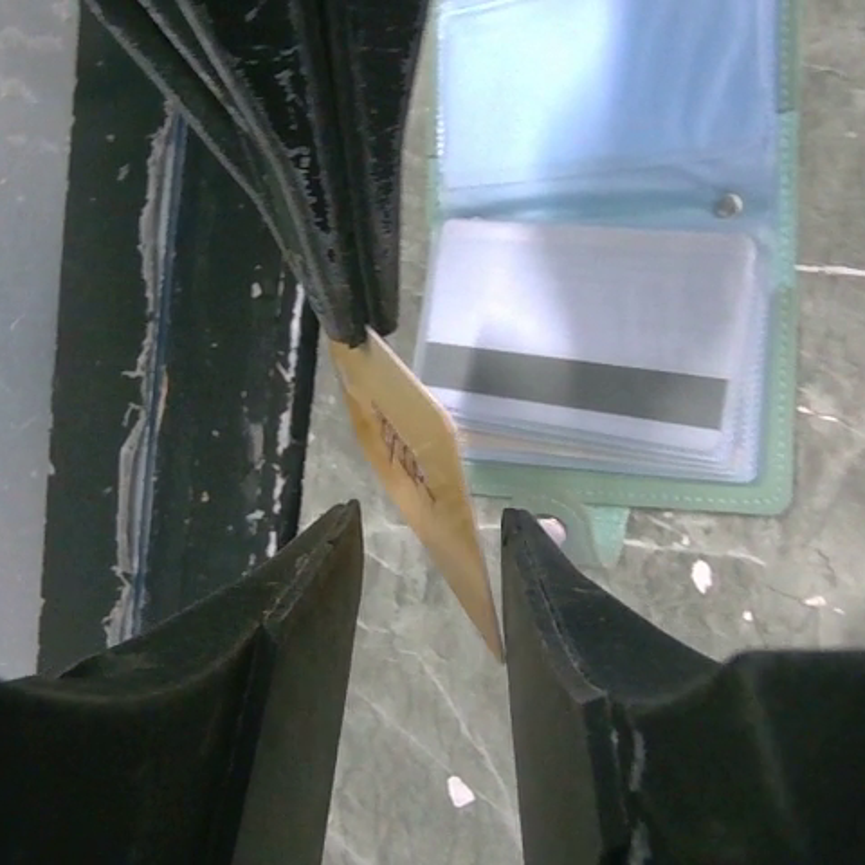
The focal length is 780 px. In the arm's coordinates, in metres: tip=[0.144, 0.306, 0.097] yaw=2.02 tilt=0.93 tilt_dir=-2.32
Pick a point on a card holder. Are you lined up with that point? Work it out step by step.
Card holder: pixel (599, 235)
Going straight down, the gripper lands at: (565, 487)
Offset right in the image ≈ 0.011 m
Offset up in the image ≈ 0.069 m
Image right, in the arm's axes = (cos(yaw), sin(yaw)) = (cos(2.02), sin(2.02)) = (-0.434, 0.901)
Image up, in the arm's axes = (-sin(yaw), cos(yaw)) = (-0.901, -0.434)
Move = offset right · image right + offset up · image up = 0.011 · (-0.434, 0.901) + 0.069 · (-0.901, -0.434) = (-0.067, -0.020) m
Goal = tip + move = (0.144, 0.306) + (-0.067, -0.020) = (0.077, 0.286) m
Distance to move = √((-0.067)² + (-0.020)²) = 0.070 m
Lined up (within 0.02 m)? 0.070 ≥ 0.02, so no
